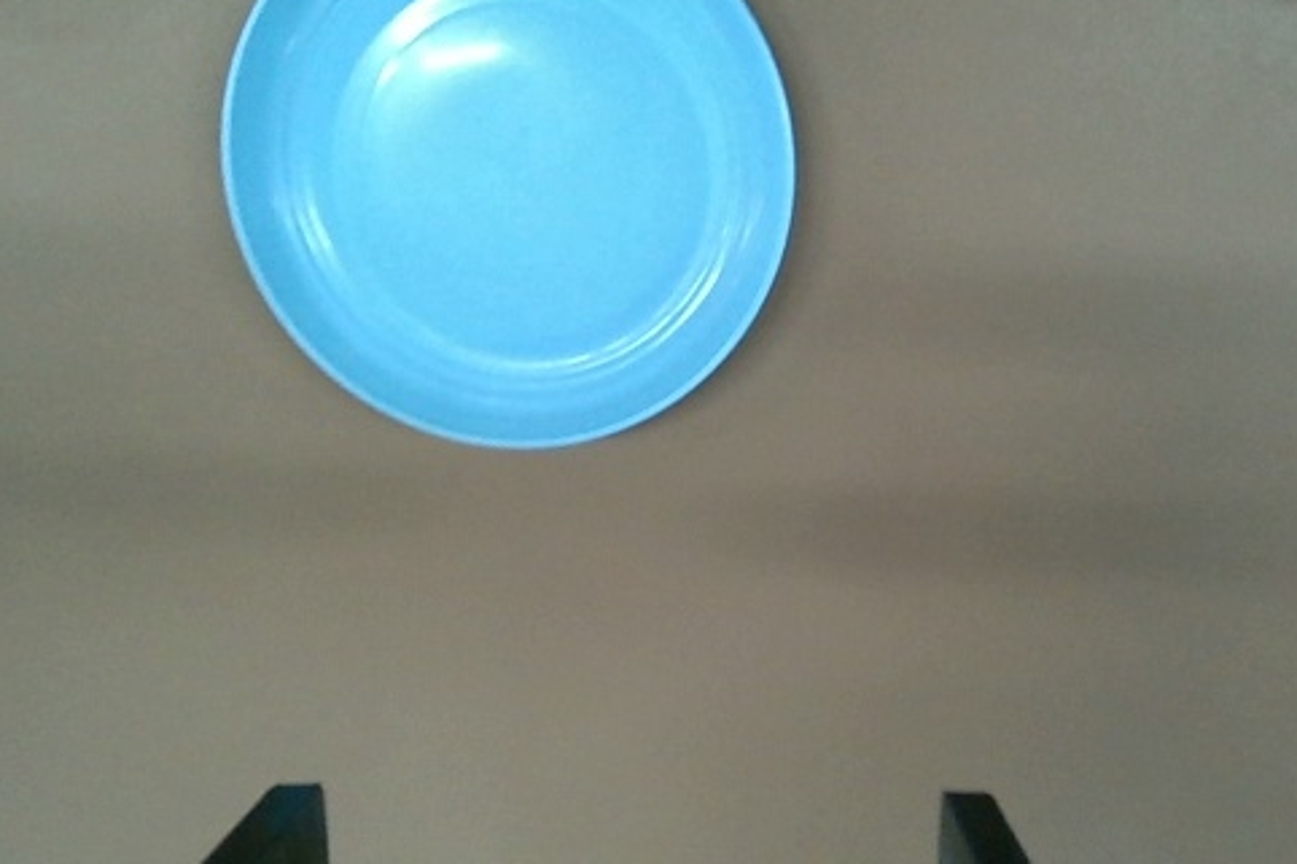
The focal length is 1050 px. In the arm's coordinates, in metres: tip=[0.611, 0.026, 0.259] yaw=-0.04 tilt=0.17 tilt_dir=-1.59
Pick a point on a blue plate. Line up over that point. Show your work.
Blue plate: pixel (509, 144)
Spot straight below the gripper: (674, 406)
Gap right in the image: about -0.057 m
Gap up in the image: about 0.101 m
Image right, in the arm's axes = (cos(yaw), sin(yaw)) = (cos(-0.04), sin(-0.04)) = (0.999, -0.040)
Image up, in the arm's axes = (-sin(yaw), cos(yaw)) = (0.040, 0.999)
Move = gap right * image right + gap up * image up = -0.057 * (0.999, -0.040) + 0.101 * (0.040, 0.999) = (-0.053, 0.103) m
Target = tip + move = (0.611, 0.026) + (-0.053, 0.103) = (0.558, 0.129) m
Distance to move = sqrt((-0.053)^2 + 0.103^2) = 0.116 m
Lined up to begin with (within 0.02 m)? 0.116 >= 0.02, so no
